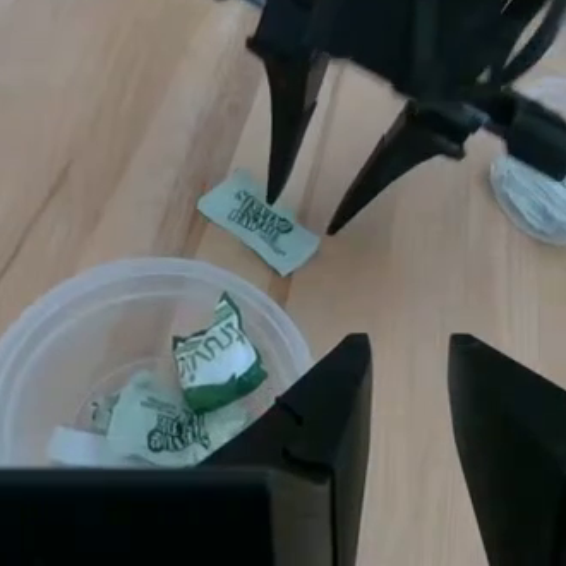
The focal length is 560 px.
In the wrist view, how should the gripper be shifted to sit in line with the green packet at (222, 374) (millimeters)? 60 to the left; 58 down
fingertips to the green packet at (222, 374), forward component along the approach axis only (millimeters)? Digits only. 85
